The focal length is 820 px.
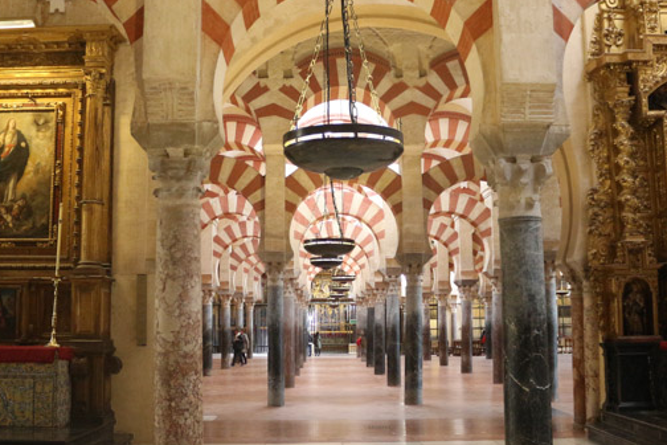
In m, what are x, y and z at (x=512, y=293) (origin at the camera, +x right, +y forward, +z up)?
(0.99, 4.59, -0.39)

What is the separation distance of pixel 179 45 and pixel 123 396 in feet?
12.5

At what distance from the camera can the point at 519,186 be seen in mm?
4675

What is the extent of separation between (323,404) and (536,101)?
7.15 meters

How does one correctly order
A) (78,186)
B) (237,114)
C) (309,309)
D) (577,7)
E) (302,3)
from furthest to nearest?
(309,309) → (237,114) → (302,3) → (78,186) → (577,7)

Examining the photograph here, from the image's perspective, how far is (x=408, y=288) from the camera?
12140 mm

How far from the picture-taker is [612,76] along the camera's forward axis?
7.75 metres

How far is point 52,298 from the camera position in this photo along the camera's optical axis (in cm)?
718

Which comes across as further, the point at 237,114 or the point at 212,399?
the point at 237,114

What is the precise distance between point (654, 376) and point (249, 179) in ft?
27.4

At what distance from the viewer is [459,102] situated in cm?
1363

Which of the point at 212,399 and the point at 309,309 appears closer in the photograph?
the point at 212,399

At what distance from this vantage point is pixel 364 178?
46.3 ft

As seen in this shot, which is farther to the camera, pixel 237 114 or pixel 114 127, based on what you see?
pixel 237 114

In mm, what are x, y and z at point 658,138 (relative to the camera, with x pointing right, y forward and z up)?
(2994, 7664, 777)

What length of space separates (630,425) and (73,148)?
532 centimetres

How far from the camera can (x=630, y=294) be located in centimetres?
754

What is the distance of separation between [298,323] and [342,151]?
15118 mm

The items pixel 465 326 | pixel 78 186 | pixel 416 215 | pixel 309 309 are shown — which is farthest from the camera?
pixel 309 309

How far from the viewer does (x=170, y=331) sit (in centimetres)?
445

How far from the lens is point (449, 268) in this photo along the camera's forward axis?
21.8 m

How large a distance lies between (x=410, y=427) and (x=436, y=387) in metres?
4.98

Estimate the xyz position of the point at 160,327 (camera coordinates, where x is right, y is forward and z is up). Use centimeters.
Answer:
(-94, 448, -57)
